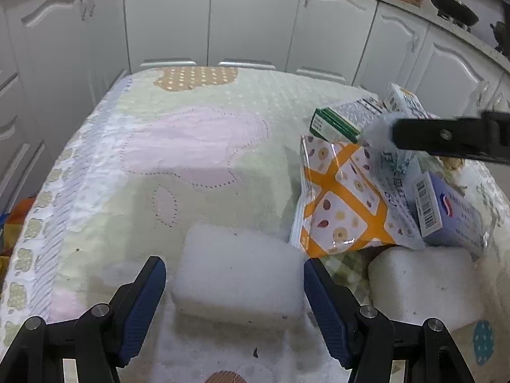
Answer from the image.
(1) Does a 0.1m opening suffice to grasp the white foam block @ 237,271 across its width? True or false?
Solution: True.
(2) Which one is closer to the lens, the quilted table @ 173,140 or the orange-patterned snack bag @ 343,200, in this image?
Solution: orange-patterned snack bag
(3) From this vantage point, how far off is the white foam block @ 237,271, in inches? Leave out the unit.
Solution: 4
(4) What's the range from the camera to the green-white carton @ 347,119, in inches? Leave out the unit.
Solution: 8
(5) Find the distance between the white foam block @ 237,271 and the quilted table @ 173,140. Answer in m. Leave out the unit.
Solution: 0.14
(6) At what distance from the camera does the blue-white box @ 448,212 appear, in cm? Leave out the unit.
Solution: 12
